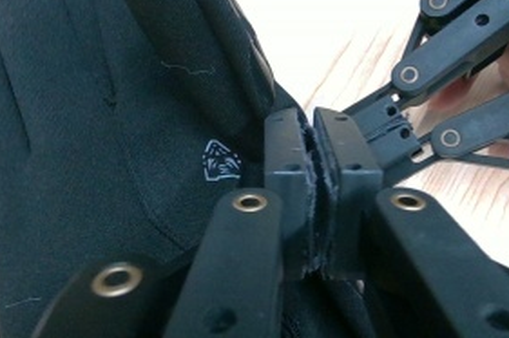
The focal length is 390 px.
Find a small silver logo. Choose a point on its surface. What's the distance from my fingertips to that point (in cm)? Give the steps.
Where the fingertips would meet: pixel (314, 172), depth ≈ 11.2 cm
Small silver logo: pixel (221, 161), depth ≈ 14.1 cm
Ahead = object depth - fingertip depth = 14.1 - 11.2 = 2.9 cm
Right of the fingertips ≈ -3.0 cm
Down from the fingertips ≈ -0.2 cm
Distance = sqrt(ahead^2 + right^2 + down^2) = sqrt(2.9^2 + (-3.0)^2 + (-0.2)^2) = 4.2 cm
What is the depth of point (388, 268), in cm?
6.9
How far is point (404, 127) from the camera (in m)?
0.119
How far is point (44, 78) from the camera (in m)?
0.139
